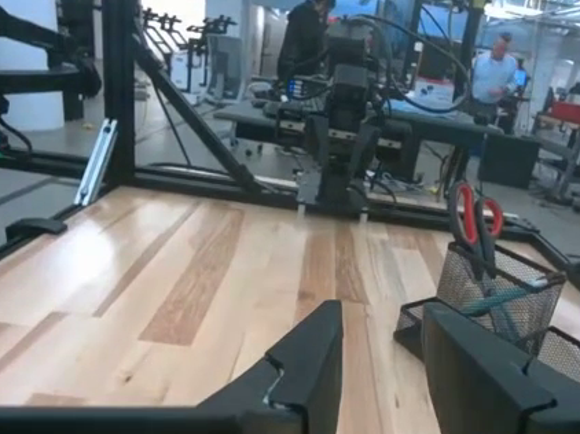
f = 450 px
Question for the scene: gripper goes 0.2 metres ahead in its facing direction — is the red-handled scissors still beyond it?
Yes.
In which direction and by how much should the end effector translate sideways to align with the red-handled scissors? (in m)
0.119 metres right.
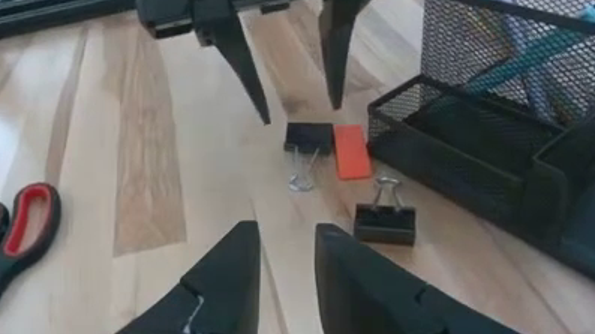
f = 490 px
Question for the scene: gripper goes 0.33 metres ahead in its facing direction — is the black binder clip at 384,223 still beyond it?
No.
In which direction and by how much should the end effector translate sideways to align with the black binder clip at 384,223? (in m)
0.067 metres right.
